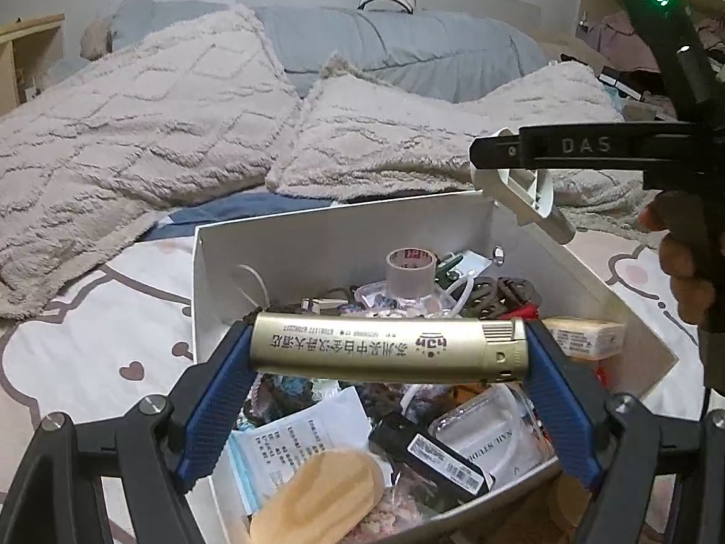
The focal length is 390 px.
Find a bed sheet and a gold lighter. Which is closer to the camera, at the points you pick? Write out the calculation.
Bed sheet: at (115, 335), depth ≈ 29.8 cm
Gold lighter: at (358, 349), depth ≈ 10.3 cm
Comparison: 10.3 < 29.8
Closer: gold lighter
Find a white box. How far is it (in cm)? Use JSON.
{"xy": [306, 253], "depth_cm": 34.8}
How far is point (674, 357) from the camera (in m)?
0.209
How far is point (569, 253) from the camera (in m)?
0.314
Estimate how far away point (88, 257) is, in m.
0.352
